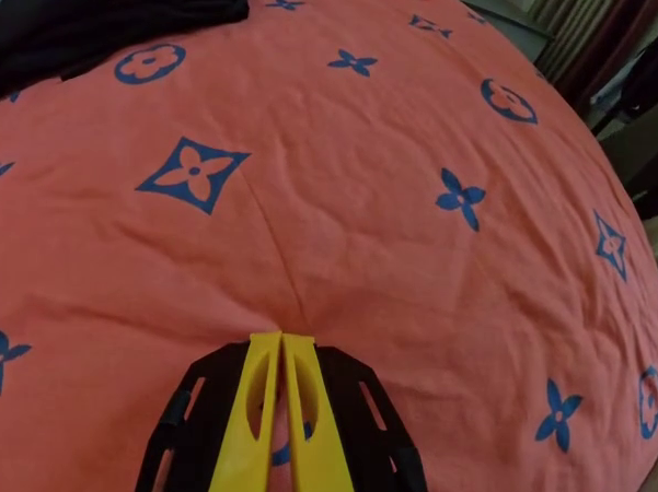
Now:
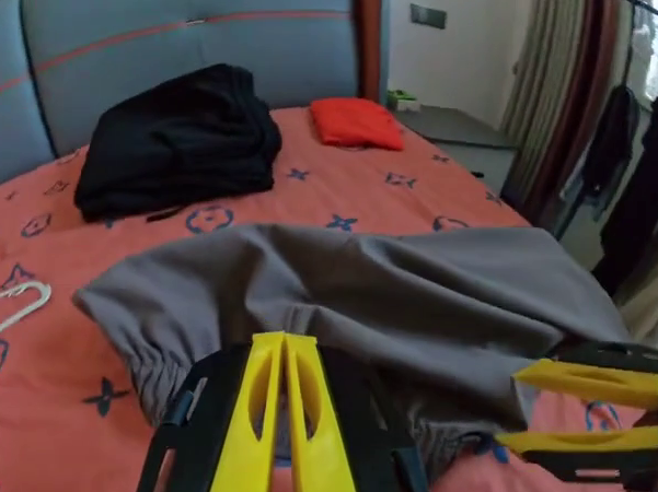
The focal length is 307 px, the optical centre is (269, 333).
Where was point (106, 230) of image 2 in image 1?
[10, 105]
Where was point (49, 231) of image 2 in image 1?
out of view
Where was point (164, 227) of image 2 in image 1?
[83, 82]
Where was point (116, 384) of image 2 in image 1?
[12, 336]
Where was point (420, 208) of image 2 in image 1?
[462, 62]
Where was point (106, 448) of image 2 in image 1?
[11, 441]
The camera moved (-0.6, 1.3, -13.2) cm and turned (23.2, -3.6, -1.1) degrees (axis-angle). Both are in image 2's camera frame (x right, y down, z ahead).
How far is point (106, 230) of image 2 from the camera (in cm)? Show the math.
In image 1: (10, 105)
Lens distortion: too large to triangulate
Estimated depth ≈ 45.0 cm
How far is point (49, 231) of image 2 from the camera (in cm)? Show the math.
In image 1: out of view, so can't triangulate
Estimated depth ≈ 47.4 cm
